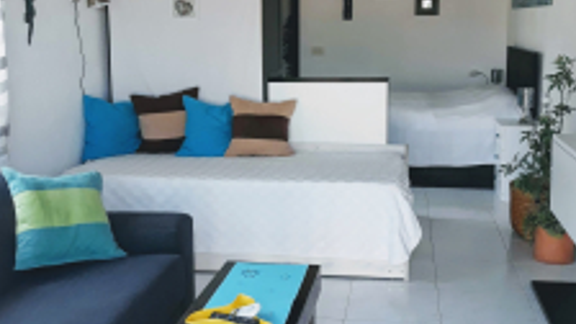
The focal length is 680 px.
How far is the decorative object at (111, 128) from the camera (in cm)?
443.9
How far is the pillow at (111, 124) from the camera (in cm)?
443.9
